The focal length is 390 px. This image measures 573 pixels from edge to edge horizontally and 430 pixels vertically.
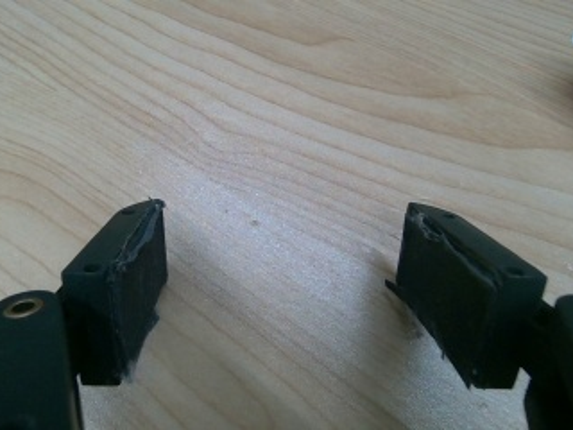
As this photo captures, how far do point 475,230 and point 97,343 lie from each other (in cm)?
7.5

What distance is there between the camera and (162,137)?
0.412 feet

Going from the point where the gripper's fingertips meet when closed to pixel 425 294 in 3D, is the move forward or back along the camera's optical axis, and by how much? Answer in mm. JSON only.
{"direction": "back", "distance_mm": 27}

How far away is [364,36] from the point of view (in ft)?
0.519

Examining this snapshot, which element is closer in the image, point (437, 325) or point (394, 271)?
point (437, 325)

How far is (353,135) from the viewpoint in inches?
5.23

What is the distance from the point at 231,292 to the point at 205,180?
3.7 cm

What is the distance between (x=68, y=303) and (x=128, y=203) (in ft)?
0.183

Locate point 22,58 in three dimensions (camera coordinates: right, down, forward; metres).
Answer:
(-0.100, -0.060, 0.138)

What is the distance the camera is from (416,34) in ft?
0.528

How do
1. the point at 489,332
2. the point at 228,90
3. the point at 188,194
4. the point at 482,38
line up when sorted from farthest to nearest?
1. the point at 482,38
2. the point at 228,90
3. the point at 188,194
4. the point at 489,332

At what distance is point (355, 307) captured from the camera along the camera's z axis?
0.104 m

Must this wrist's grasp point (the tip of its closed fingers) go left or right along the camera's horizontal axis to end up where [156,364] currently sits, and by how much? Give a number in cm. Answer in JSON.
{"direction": "left", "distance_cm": 3.0}

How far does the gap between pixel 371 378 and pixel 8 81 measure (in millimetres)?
154

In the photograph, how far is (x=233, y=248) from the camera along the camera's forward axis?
10.9 centimetres

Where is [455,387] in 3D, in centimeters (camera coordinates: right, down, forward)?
(4.0, 4.2, 9.7)

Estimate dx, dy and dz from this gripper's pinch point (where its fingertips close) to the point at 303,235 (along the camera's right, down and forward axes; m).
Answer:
(0.006, -0.001, 0.000)

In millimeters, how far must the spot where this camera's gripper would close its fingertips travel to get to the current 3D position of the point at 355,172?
33

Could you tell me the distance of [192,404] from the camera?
89mm

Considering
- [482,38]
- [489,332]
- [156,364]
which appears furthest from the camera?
[482,38]

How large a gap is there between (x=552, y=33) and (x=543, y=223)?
0.095 meters

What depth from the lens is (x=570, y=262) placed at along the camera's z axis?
0.117 meters

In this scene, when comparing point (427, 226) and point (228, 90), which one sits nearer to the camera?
point (427, 226)

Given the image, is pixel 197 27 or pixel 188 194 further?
pixel 197 27

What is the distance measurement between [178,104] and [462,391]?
119 mm

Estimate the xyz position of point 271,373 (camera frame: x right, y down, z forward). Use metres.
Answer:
(-0.004, 0.038, 0.094)

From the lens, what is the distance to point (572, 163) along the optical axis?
0.442 ft
